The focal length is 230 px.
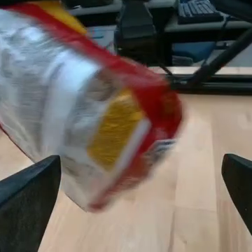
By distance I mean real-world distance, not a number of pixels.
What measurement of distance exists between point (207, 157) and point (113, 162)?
26.5 cm

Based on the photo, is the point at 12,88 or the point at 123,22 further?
the point at 123,22

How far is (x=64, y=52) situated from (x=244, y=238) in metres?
0.24

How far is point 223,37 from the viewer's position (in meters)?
0.79

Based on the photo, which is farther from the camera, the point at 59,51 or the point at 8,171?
the point at 8,171

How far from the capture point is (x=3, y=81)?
0.10 metres

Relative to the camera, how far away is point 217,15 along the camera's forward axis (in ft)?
2.50

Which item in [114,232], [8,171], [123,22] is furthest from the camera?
[123,22]

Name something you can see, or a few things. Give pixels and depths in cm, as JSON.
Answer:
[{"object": "packet", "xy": [71, 105], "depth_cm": 8.5}]

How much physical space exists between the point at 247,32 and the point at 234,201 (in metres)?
0.42

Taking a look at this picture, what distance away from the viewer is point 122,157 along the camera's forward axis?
91mm

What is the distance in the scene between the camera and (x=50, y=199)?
0.09 meters

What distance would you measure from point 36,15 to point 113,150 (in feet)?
0.21

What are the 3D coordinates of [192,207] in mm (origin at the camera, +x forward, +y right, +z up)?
(258, 76, -93)

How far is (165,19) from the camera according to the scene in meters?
0.83

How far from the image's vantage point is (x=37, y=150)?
0.11 metres

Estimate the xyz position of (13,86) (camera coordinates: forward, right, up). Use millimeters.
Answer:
(96, -49, 17)

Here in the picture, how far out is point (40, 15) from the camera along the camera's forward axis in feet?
0.30
